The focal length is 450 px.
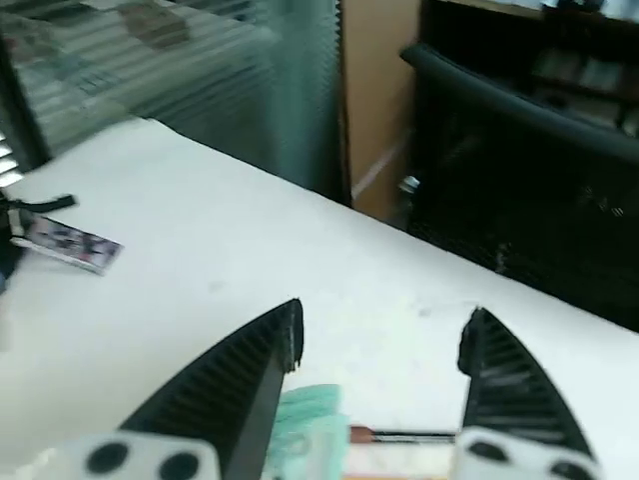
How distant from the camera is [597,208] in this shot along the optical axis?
55.8 centimetres

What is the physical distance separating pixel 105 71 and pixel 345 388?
0.648 meters

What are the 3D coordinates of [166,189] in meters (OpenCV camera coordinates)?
(-0.233, -0.072, 0.644)

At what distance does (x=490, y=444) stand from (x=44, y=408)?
454 mm

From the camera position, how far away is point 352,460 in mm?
382

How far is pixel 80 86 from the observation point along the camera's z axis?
719mm

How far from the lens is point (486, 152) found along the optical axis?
1.951ft

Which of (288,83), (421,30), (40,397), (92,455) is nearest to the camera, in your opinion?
(92,455)

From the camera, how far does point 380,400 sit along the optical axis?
423 mm

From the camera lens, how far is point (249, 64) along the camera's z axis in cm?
100.6

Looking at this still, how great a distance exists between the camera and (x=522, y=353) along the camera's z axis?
0.109 meters

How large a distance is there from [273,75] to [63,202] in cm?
62.3

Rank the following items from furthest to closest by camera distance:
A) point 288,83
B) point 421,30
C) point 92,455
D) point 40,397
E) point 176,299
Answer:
point 421,30 > point 288,83 > point 176,299 > point 40,397 > point 92,455

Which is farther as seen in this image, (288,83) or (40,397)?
(288,83)

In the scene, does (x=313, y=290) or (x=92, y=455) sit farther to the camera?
(x=313, y=290)

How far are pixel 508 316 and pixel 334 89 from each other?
0.922 meters

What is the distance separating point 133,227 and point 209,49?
479 millimetres

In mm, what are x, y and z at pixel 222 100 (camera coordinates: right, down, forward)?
(-233, -304, 982)

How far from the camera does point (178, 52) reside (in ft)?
2.769

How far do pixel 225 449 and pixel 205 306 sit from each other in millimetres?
438

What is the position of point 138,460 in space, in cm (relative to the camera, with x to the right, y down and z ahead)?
(-2.9, 3.3, 6.8)

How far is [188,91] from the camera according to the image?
899 millimetres

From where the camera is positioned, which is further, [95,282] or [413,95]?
[413,95]
